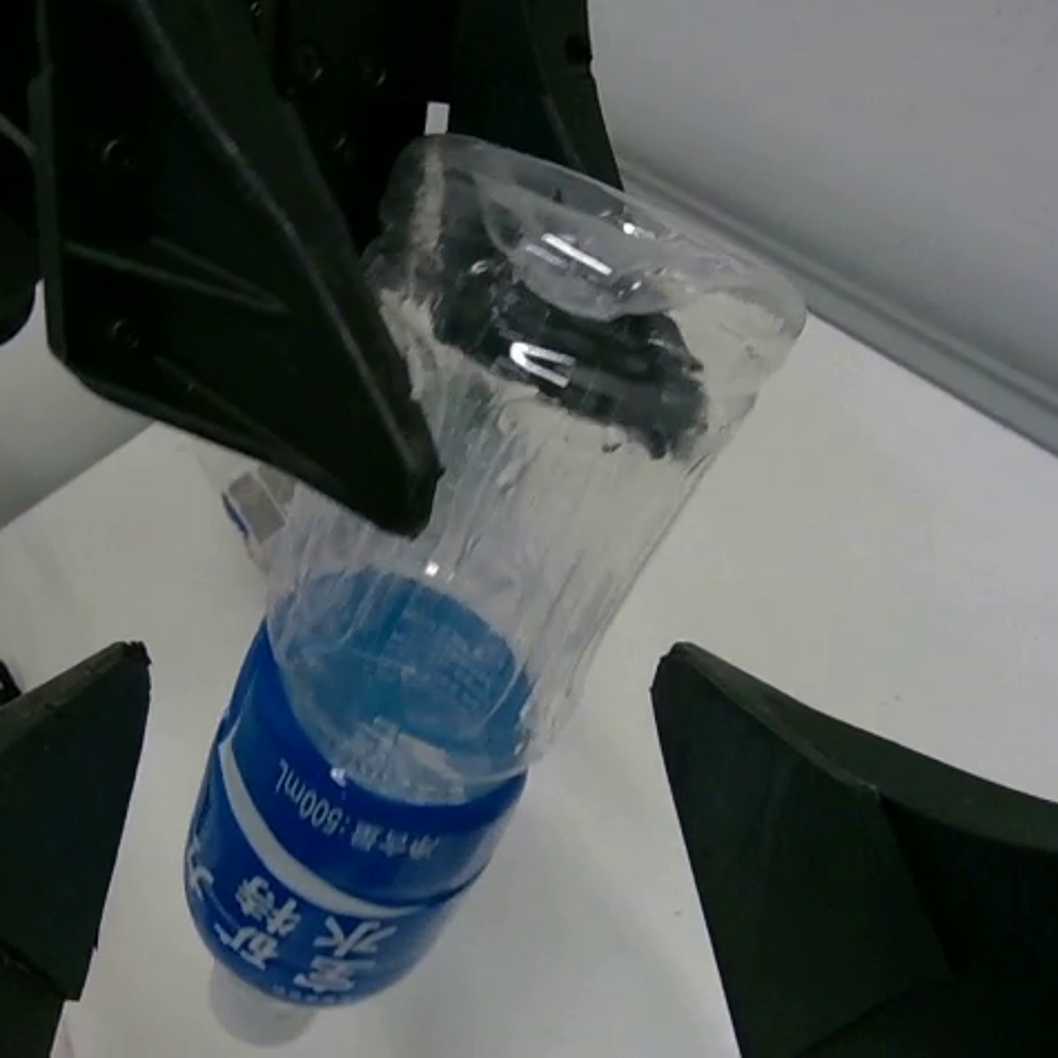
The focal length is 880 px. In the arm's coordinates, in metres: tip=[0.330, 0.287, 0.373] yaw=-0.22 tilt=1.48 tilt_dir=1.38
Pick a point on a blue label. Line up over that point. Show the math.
Blue label: pixel (324, 880)
Where the gripper would land: (400, 661)
Error right in the picture ≈ -0.021 m
Error up in the picture ≈ -0.028 m
Picture right, in the arm's axes = (cos(yaw), sin(yaw)) = (cos(-0.22), sin(-0.22)) = (0.976, -0.218)
Picture up, in the arm's axes = (-sin(yaw), cos(yaw)) = (0.218, 0.976)
Move = error right × picture right + error up × picture up = -0.021 × (0.976, -0.218) + (-0.028) × (0.218, 0.976) = (-0.027, -0.023) m
New position = tip + move = (0.330, 0.287) + (-0.027, -0.023) = (0.303, 0.264) m
Distance to move = √((-0.027)² + (-0.023)²) = 0.035 m
Lined up before moving (within 0.02 m)? 0.035 ≥ 0.02, so no
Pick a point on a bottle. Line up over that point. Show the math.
Bottle: pixel (486, 602)
Where the gripper would land: (400, 661)
Error right in the picture ≈ 0.018 m
Error up in the picture ≈ 0.000 m
Picture right, in the arm's axes = (cos(yaw), sin(yaw)) = (cos(-0.22), sin(-0.22)) = (0.976, -0.218)
Picture up, in the arm's axes = (-sin(yaw), cos(yaw)) = (0.218, 0.976)
Move = error right × picture right + error up × picture up = 0.018 × (0.976, -0.218) + 0.000 × (0.218, 0.976) = (0.018, -0.004) m
New position = tip + move = (0.330, 0.287) + (0.018, -0.004) = (0.348, 0.283) m
Distance to move = √(0.018² + (-0.004)²) = 0.018 m
Lined up before moving (within 0.02 m)? 0.018 < 0.02, so yes
